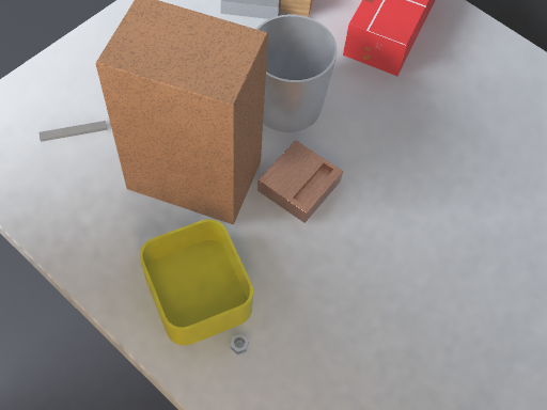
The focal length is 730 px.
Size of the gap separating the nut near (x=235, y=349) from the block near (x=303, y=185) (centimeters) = 14
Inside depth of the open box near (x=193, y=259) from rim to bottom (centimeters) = 4
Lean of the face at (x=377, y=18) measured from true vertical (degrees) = 90
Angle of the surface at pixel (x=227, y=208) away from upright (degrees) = 0
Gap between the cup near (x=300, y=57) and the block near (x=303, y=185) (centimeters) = 2
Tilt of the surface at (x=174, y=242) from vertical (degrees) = 0
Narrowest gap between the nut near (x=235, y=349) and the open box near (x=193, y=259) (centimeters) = 1
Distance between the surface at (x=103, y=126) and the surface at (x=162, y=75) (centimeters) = 24
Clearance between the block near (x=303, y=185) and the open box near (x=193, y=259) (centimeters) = 7
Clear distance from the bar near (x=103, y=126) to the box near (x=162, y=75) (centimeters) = 5
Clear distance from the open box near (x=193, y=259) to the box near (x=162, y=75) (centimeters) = 2
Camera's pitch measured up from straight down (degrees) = 30
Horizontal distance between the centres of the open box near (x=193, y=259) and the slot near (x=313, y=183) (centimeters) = 16
